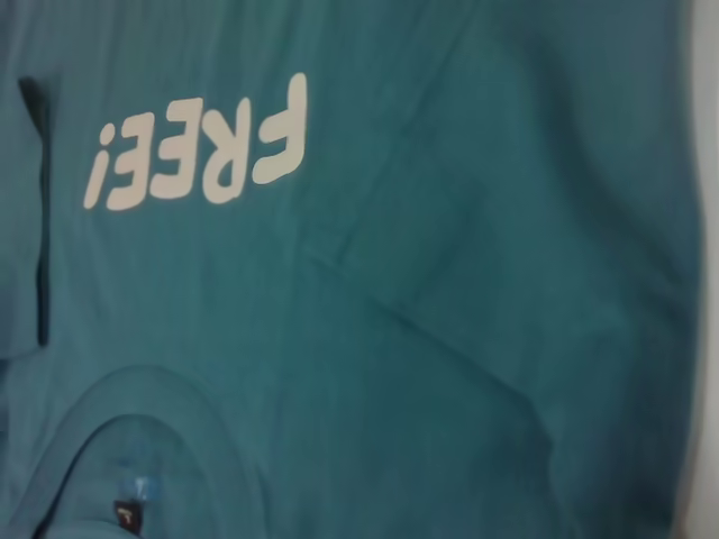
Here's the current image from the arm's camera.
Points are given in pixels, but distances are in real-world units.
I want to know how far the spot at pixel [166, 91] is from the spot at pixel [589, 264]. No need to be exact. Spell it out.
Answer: Twenty-six centimetres.
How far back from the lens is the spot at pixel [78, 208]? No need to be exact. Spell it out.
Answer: Forty-one centimetres.
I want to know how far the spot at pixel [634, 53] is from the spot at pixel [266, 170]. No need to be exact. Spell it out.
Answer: Sixteen centimetres.
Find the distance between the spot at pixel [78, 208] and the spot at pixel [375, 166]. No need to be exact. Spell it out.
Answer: Twenty-two centimetres.
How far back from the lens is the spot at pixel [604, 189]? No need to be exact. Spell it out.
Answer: Twenty-one centimetres.
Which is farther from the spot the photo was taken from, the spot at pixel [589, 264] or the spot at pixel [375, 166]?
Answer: The spot at pixel [375, 166].
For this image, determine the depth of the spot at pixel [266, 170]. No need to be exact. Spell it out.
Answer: Thirty-one centimetres.
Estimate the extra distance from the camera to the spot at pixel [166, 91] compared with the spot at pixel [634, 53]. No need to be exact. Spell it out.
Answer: Sixteen centimetres.
